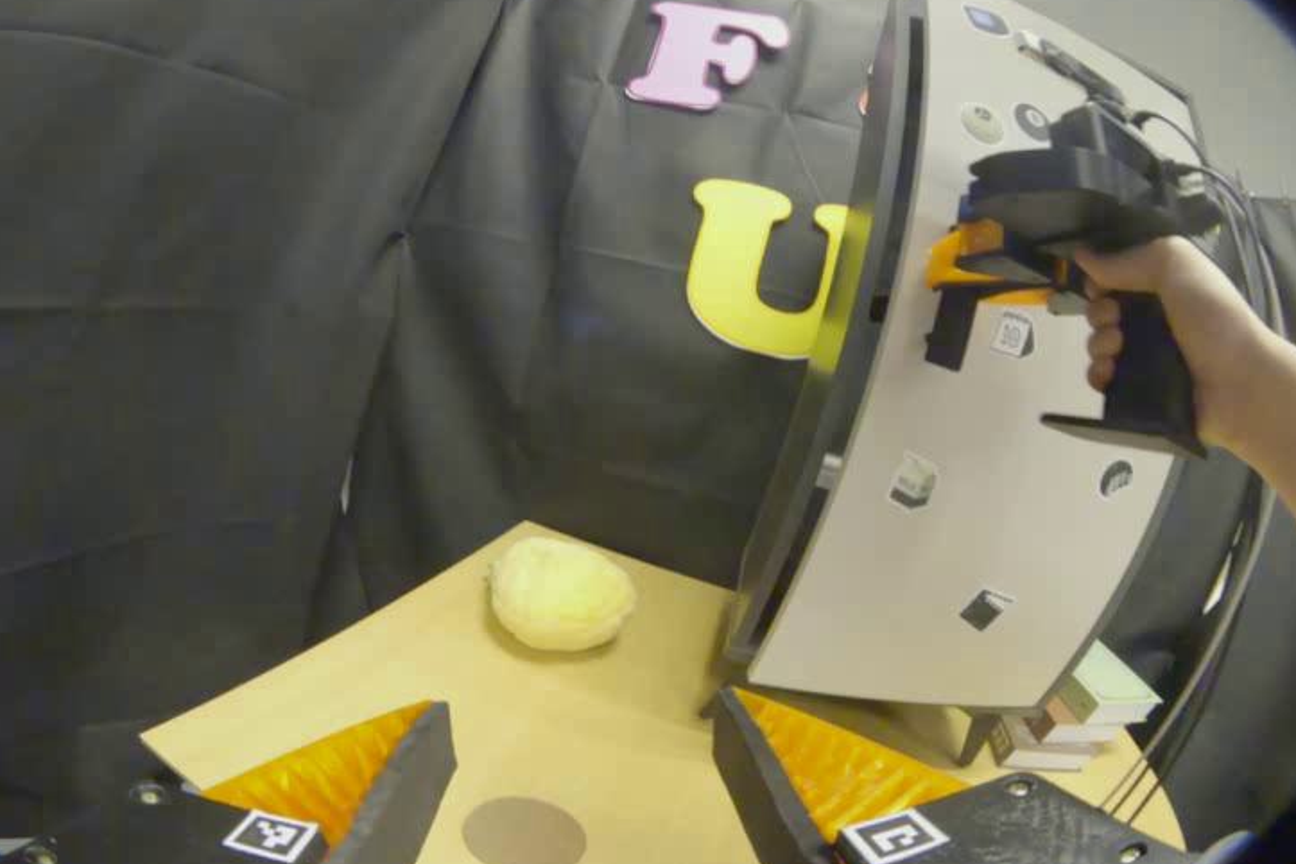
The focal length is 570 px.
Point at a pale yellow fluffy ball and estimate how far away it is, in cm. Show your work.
Position in the image: (561, 594)
Edges: (488, 594), (637, 594)
Size in pixels = 637 − 488 = 149 px
True size ≈ 18.9 cm
Depth = focal length × true size / size in pixels = 570 × 18.9 / 149 = 72.3 cm
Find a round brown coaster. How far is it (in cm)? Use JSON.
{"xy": [524, 836], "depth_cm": 37.5}
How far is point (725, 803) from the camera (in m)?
0.447
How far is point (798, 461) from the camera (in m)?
0.534
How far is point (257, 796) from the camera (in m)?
0.083
